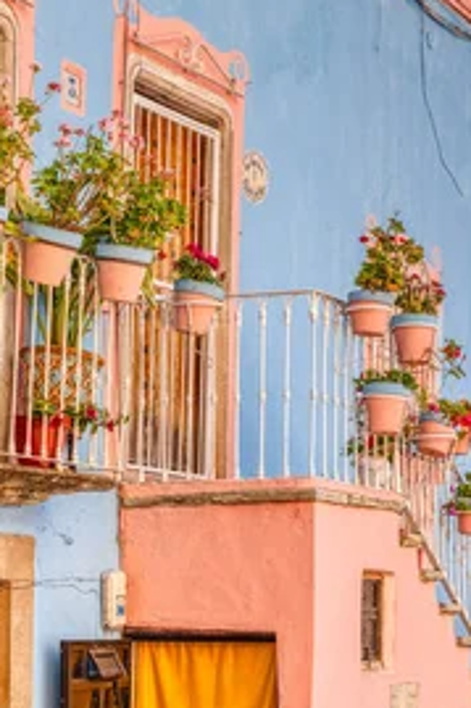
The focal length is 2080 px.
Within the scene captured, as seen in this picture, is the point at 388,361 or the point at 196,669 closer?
the point at 196,669

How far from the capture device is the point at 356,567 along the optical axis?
10250 millimetres

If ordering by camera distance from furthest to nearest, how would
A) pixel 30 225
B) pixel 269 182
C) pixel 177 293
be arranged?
pixel 269 182 → pixel 177 293 → pixel 30 225

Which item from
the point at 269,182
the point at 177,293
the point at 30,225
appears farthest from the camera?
the point at 269,182

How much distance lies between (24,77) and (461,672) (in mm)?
4273

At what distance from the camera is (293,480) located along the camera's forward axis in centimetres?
989

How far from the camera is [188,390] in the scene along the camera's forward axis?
1088cm

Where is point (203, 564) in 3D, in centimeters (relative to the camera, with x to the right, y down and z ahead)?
(-15, 103, 1015)

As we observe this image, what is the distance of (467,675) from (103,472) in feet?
11.2

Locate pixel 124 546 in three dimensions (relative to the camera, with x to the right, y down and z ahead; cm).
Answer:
(-55, 96, 1040)

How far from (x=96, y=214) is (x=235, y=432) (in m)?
2.63

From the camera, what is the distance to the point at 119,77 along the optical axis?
10.6 meters

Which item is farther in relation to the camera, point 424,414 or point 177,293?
point 424,414

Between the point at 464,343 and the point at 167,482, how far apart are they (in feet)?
17.0

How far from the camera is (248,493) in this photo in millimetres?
9999

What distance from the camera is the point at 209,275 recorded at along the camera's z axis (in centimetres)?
1053

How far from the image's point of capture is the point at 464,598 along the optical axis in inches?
500

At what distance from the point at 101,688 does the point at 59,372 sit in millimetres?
1702

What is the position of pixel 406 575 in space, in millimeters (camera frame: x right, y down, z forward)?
(902, 1166, 10925)

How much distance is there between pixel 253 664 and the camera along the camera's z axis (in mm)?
10066

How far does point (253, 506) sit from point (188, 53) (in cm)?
265

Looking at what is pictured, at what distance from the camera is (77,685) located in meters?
9.77

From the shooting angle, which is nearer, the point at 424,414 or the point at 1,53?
the point at 1,53
